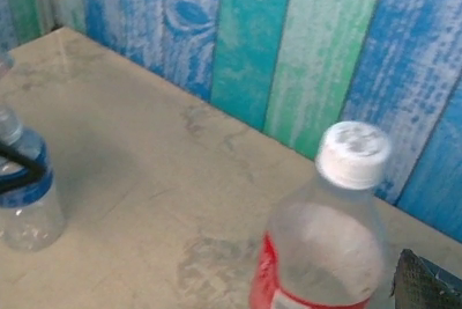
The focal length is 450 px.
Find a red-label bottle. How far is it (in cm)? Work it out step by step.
Position in the image: (318, 282)
Opposite edges: (262, 246), (381, 277)
Size in the image = √((381 - 262)² + (277 - 246)²) = 123 px
Actual size ≈ 6.9 cm
Distance = focal length · actual size / size in the image = 450 · 6.9 / 123 = 25.2 cm
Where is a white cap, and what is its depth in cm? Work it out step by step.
Position in the image: (356, 154)
Opposite edges: (320, 144), (385, 166)
Size in the image = √((385 - 320)² + (166 - 144)²) = 69 px
Actual size ≈ 2.9 cm
Distance = focal length · actual size / size in the image = 450 · 2.9 / 69 = 18.9 cm
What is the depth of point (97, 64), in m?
0.716
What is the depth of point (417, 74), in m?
0.441
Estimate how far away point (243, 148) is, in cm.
57.5
